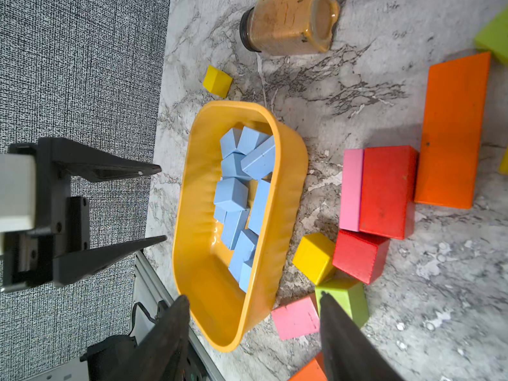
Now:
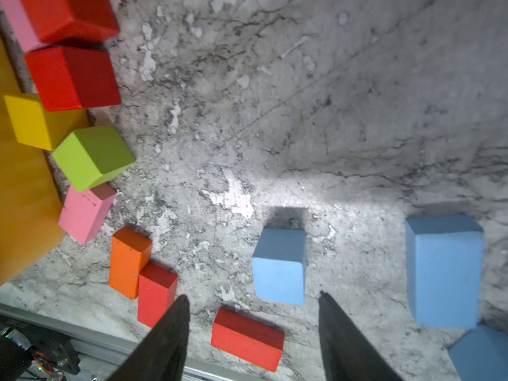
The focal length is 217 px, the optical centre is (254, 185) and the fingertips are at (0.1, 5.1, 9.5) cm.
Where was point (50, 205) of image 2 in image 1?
[273, 296]
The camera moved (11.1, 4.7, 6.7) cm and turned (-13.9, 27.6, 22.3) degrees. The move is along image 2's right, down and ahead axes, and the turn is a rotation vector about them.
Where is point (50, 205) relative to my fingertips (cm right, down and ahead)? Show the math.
Same point in image 1: (273, 296)
Lens distortion: small
Without the rotation = (273, 296) rotated by (13.9, -27.6, -22.3) degrees = (200, 244)
Disparity in x = 200 - 50 = 150 px
Pixels from centre = 200 - 254 = -54 px
Depth = (focal length * move right - pixels from centre * move ahead) / disparity = (217 * 11.1 - (-54) * 6.7) / 150 = (2408.7 - (-361.8)) / 150 = 2770.5 / 150 = 18.5 cm
Right of the camera: about -17.5 cm
Down from the camera: about 1.6 cm
Offset = (right, down, depth) - fingertips = (-17.5, 1.6, 18.5) - (0.1, 5.1, 9.5) = (-17.6, -3.5, 9.0) cm
Would closing now pinch that exact spot? no
